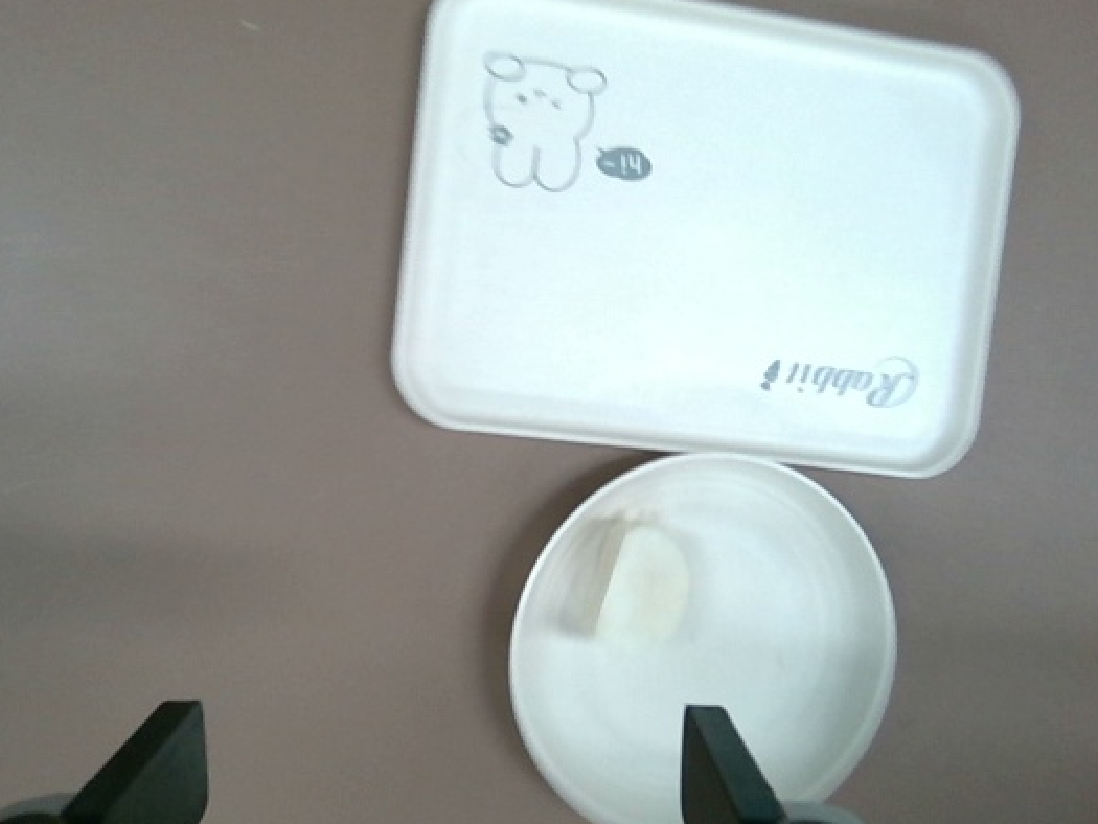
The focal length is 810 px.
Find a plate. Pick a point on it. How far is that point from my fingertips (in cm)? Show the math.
Where the fingertips would meet: pixel (443, 752), depth ≈ 16.4 cm
Plate: pixel (783, 641), depth ≈ 42.1 cm
Ahead = object depth - fingertip depth = 42.1 - 16.4 = 25.7 cm
Right of the fingertips ≈ 16.1 cm
Down from the fingertips ≈ 3.9 cm
Distance = √(ahead² + right² + down²) = √(25.7² + 16.1² + 3.9²) = 30.6 cm
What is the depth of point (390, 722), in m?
0.405
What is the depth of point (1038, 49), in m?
0.426
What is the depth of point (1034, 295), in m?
0.435
